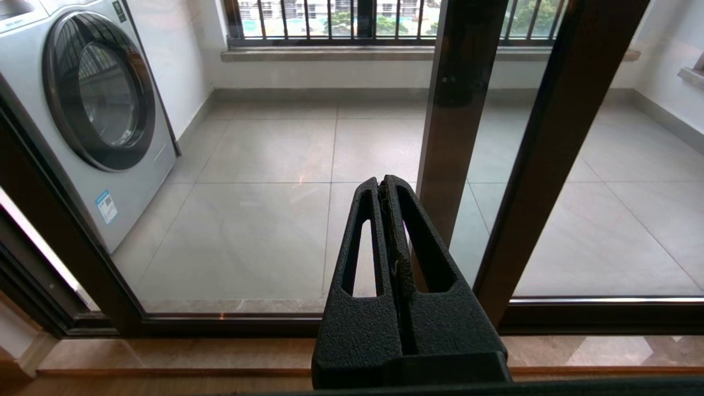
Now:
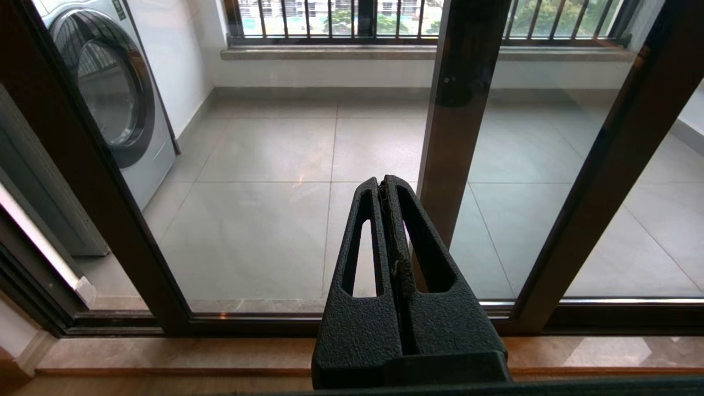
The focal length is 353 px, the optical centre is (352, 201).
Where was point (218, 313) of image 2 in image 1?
[217, 314]
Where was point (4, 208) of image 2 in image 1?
[4, 209]
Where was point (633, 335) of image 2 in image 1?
[634, 334]
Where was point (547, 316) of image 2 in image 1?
[547, 315]
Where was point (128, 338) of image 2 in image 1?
[129, 339]
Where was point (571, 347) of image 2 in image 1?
[571, 347]
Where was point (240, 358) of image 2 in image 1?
[240, 358]
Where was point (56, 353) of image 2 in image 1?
[57, 354]
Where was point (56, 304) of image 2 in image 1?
[57, 306]
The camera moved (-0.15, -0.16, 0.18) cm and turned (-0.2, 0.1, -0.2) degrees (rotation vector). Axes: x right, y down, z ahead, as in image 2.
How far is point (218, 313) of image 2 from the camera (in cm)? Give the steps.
In image 1: (217, 314)
Lens distortion: small
Without the rotation = (217, 314) rotated by (0.2, -0.1, 0.2) degrees = (216, 312)
Parallax in x = 216 - 218 = -2 px, too small to triangulate
Depth by eye: about 94.7 cm
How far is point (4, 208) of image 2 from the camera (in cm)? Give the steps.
In image 1: (4, 209)
Lens distortion: small
Without the rotation = (4, 209) rotated by (0.2, -0.1, 0.2) degrees = (3, 207)
Parallax in x = 3 - 4 = -1 px, too small to triangulate
Depth by eye: about 75.0 cm
